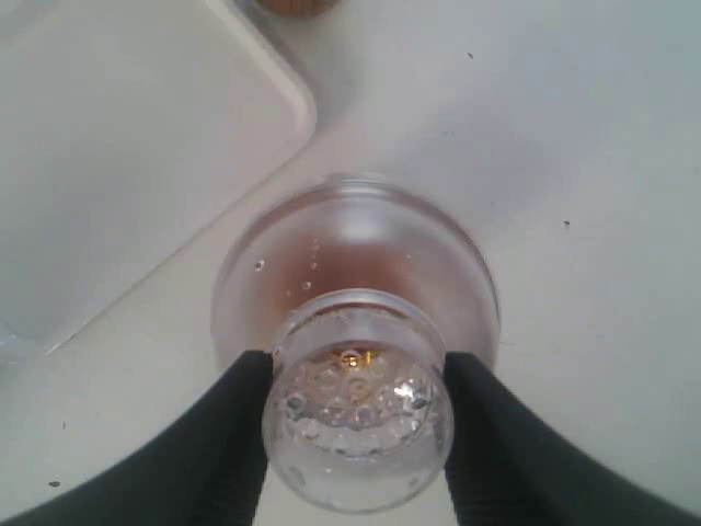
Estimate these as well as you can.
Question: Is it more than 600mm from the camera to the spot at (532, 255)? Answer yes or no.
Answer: No

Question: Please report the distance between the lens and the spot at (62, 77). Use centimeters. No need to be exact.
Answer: Depth: 34cm.

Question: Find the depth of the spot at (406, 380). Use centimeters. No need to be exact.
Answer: Maybe 10cm.

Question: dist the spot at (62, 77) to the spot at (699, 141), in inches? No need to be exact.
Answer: About 16in.

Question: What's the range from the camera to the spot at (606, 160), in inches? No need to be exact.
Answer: The camera is 14in from the spot at (606, 160).

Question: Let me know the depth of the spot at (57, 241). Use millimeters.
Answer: Maybe 332mm.

